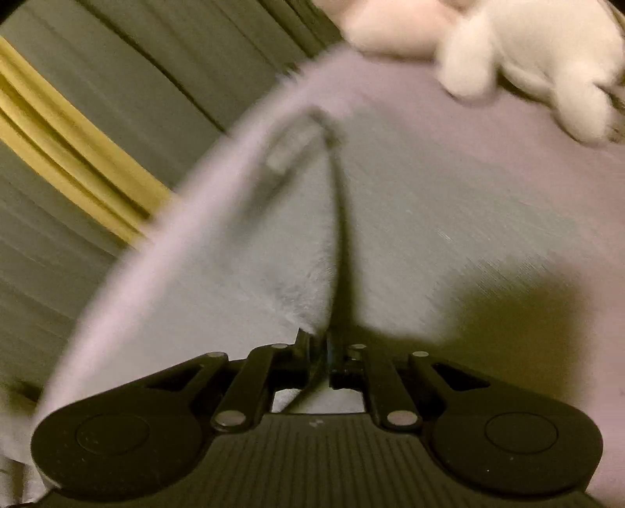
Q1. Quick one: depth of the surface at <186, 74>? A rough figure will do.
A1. 91 centimetres or so.

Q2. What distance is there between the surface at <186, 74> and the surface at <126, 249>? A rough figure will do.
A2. Looks like 84 centimetres.

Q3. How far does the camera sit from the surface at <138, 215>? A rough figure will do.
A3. 116 centimetres, roughly.

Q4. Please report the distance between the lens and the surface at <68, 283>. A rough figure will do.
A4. 105 centimetres, roughly.

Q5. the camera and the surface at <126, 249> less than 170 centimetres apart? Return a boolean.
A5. true

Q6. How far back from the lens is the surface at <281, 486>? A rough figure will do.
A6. The camera is 4 centimetres from the surface at <281, 486>.

